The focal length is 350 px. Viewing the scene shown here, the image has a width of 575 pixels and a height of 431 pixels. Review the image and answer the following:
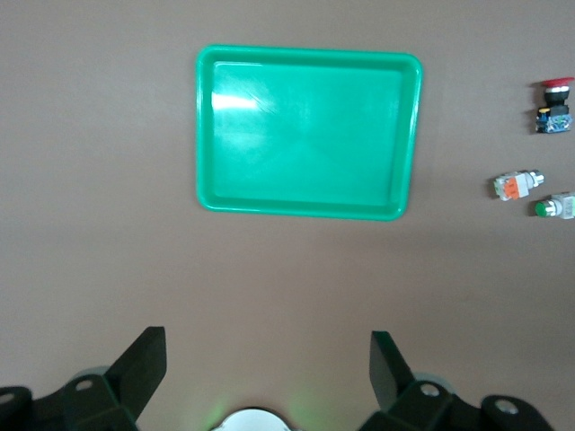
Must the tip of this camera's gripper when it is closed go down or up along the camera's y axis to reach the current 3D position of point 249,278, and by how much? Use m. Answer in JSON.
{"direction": "down", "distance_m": 0.044}

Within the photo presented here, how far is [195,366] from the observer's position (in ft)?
2.21

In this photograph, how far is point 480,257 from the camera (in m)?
0.60

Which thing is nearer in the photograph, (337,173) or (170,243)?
(337,173)

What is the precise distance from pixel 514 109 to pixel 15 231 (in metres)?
0.87

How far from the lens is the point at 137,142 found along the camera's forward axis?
1.877 ft

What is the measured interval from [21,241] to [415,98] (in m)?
0.71

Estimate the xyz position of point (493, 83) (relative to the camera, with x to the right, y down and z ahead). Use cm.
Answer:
(31.5, -21.2, 53.5)

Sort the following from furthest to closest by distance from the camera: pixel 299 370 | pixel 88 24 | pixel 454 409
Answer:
pixel 299 370, pixel 88 24, pixel 454 409

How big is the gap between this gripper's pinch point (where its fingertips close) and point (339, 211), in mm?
422

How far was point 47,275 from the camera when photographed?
0.63 meters

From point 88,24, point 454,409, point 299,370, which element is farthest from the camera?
point 299,370

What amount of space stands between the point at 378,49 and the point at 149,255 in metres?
0.51

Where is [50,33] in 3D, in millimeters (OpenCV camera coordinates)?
(-371, -288, 536)

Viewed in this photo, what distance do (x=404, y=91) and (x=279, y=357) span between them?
51.8 cm

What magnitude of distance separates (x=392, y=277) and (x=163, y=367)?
1.712 feet

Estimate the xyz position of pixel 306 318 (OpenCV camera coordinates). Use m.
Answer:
(0.030, 0.182, 0.639)

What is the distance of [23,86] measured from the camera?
21.87 inches

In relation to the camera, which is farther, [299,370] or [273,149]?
[299,370]

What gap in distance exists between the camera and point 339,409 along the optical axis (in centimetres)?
68.6

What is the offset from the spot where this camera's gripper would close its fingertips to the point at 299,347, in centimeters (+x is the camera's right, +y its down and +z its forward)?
(2.8, 18.0, 49.1)

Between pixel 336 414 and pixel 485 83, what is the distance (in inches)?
25.74

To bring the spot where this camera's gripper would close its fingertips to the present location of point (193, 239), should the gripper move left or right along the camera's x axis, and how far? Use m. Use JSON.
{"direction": "left", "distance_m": 0.159}

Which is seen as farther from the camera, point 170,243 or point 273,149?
point 170,243

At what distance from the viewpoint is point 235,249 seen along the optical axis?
612mm

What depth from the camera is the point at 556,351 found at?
2.104 ft

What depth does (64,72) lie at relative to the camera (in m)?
0.55
